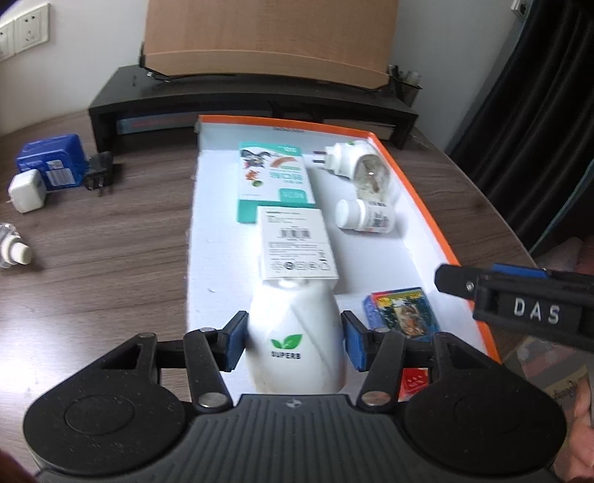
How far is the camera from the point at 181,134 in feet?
1.112

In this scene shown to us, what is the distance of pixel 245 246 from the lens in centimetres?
24.2

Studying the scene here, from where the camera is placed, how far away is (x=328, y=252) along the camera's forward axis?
0.728 feet

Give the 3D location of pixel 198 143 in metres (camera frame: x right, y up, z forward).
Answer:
(-0.120, 0.137, 0.311)

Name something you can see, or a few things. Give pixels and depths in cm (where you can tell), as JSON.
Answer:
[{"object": "green box", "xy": [274, 178], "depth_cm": 25.8}, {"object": "plug-in vaporizer", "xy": [353, 167], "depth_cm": 30.5}, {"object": "pill bottle", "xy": [366, 219], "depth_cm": 26.2}, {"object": "white plug-in device marked SUPERB", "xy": [294, 334], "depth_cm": 11.0}, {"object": "white box", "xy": [297, 242], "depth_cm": 22.3}, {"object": "blue box", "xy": [48, 159]}]

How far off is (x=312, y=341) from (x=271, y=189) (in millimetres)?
169

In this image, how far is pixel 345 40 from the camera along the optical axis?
1.094 ft

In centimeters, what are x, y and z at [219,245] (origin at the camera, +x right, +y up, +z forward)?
(-6.7, 0.8, 23.7)

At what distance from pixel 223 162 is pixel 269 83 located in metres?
0.136

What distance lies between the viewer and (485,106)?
598mm

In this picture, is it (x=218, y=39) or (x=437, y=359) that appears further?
(x=218, y=39)

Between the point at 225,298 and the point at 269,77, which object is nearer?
the point at 225,298

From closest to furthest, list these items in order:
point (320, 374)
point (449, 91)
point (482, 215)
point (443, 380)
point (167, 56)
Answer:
point (443, 380) < point (320, 374) < point (167, 56) < point (482, 215) < point (449, 91)

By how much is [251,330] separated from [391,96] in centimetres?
48.1

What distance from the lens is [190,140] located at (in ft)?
1.095

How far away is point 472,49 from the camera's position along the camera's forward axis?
1.626 feet

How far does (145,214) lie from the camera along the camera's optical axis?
242mm

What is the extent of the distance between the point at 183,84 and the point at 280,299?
320 mm
